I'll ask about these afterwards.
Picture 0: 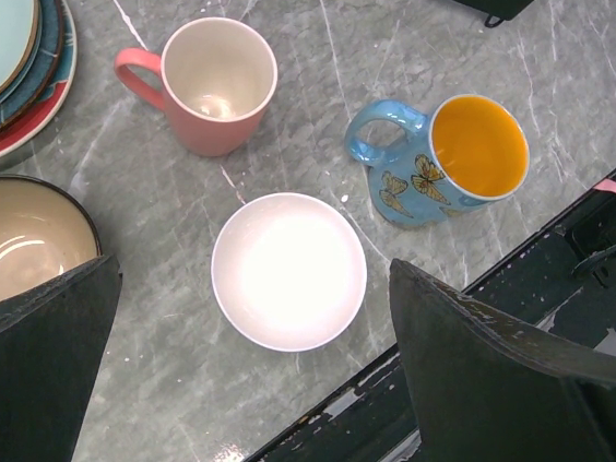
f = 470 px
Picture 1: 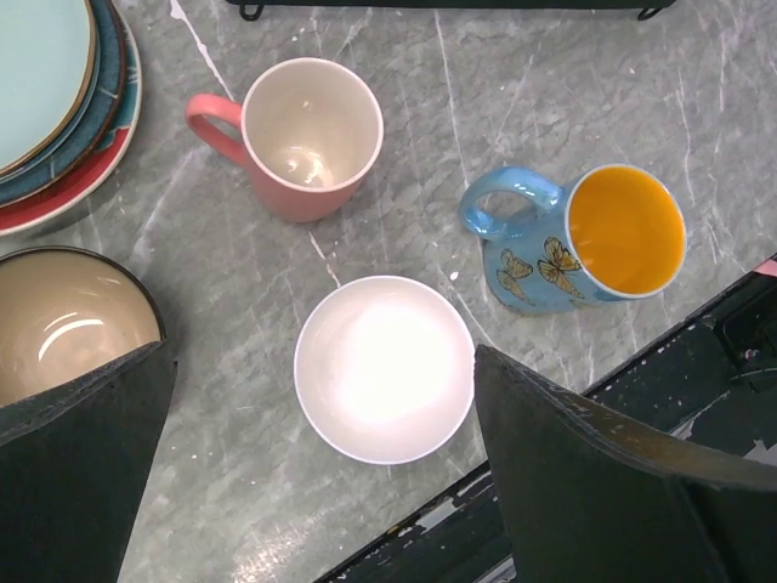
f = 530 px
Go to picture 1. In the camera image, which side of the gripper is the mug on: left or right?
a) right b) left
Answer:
a) right
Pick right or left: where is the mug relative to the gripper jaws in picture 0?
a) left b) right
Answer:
b) right
